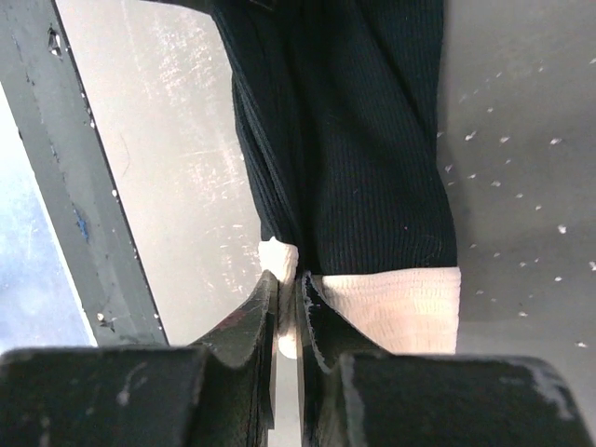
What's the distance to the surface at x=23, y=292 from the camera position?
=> The depth is 43.5 cm.
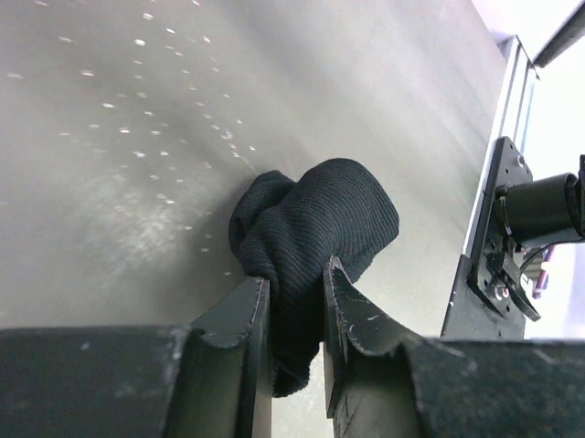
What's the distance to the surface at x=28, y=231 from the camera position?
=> The depth is 12.7 cm.
